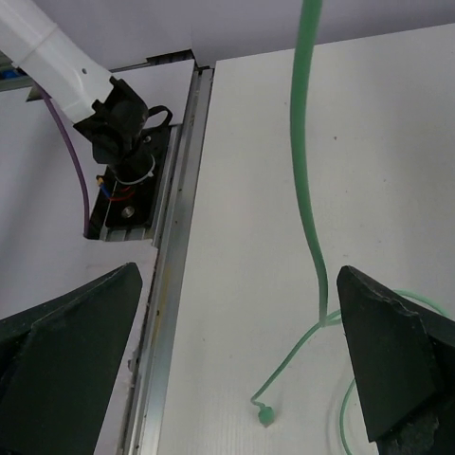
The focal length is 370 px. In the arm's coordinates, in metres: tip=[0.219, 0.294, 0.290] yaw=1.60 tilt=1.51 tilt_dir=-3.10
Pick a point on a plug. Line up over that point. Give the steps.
Plug: at (263, 413)
Spot straight below the gripper: (291, 405)
Error right in the picture ~ -0.028 m
Error up in the picture ~ -0.007 m
Picture right, in the arm's axes = (cos(yaw), sin(yaw)) = (cos(1.60), sin(1.60)) = (-0.029, 1.000)
Picture up, in the arm's axes = (-sin(yaw), cos(yaw)) = (-1.000, -0.029)
Move = error right * picture right + error up * picture up = -0.028 * (-0.029, 1.000) + (-0.007) * (-1.000, -0.029) = (0.008, -0.028) m
New position = tip + move = (0.219, 0.294) + (0.008, -0.028) = (0.227, 0.266) m
Distance to move = sqrt(0.008**2 + (-0.028)**2) = 0.029 m
Lined up to begin with (within 0.02 m)? 0.029 >= 0.02, so no
